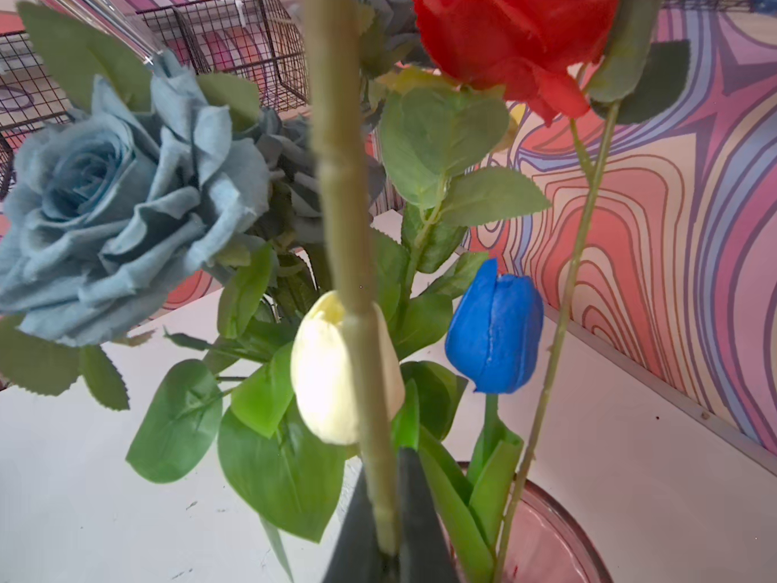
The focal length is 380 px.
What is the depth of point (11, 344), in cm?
14.6
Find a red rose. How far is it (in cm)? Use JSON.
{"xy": [507, 11], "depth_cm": 11.8}
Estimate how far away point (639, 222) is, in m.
0.432
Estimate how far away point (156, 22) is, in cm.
48.6
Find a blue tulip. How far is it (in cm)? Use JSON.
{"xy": [494, 326], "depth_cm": 13.8}
